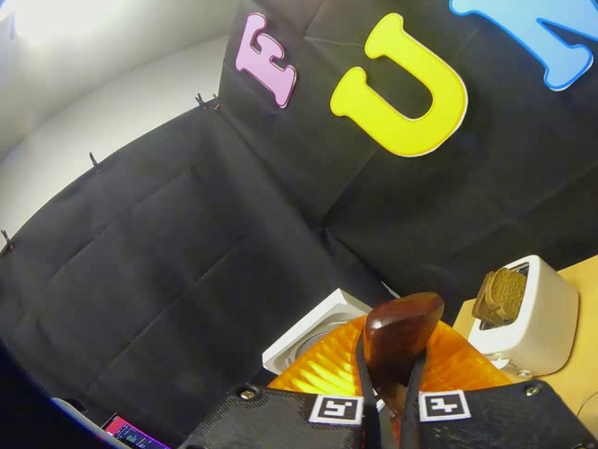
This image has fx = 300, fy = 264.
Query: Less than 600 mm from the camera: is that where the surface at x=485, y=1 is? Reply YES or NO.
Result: YES
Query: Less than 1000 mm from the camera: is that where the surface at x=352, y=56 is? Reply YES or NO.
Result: YES
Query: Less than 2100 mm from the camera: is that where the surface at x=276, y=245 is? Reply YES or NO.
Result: YES
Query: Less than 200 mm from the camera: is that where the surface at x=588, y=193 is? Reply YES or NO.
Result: NO
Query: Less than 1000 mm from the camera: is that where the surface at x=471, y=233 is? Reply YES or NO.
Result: YES
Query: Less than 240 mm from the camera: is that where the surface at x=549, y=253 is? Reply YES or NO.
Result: NO
